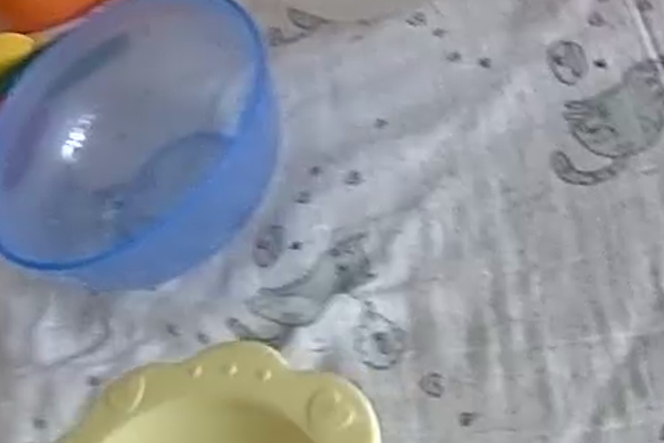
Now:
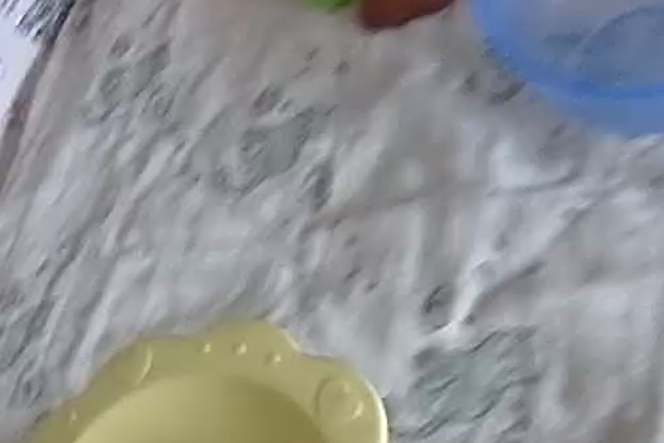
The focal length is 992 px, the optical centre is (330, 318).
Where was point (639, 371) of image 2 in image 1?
out of view
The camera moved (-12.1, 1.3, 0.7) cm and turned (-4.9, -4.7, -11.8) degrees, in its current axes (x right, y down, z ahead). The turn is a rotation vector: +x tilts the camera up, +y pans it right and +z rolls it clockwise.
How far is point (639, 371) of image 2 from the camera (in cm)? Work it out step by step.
In image 1: out of view, so can't triangulate
Depth by eye: about 26.4 cm
